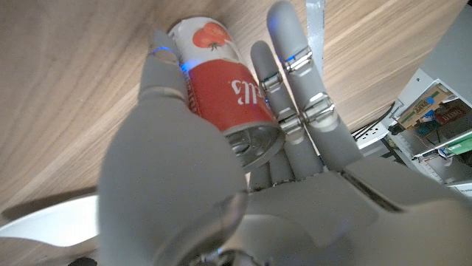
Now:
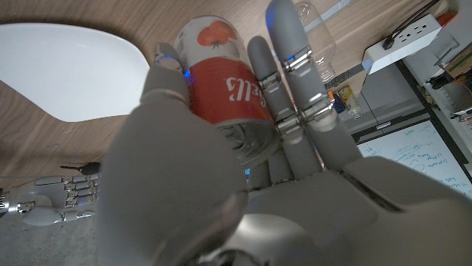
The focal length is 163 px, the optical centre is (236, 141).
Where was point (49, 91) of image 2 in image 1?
[76, 243]
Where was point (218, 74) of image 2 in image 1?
moved
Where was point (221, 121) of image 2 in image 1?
moved
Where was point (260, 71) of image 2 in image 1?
moved
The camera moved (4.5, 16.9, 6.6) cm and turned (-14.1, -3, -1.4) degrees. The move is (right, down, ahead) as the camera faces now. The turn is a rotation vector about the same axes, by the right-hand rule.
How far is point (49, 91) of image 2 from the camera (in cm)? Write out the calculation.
Same point in image 1: (76, 243)
Lens distortion: small, but non-square pixels can throw off triangulation
Depth ~ 29.4 cm
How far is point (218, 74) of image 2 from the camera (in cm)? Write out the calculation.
Same point in image 1: it moved, so can't triangulate
Depth ~ 9.4 cm
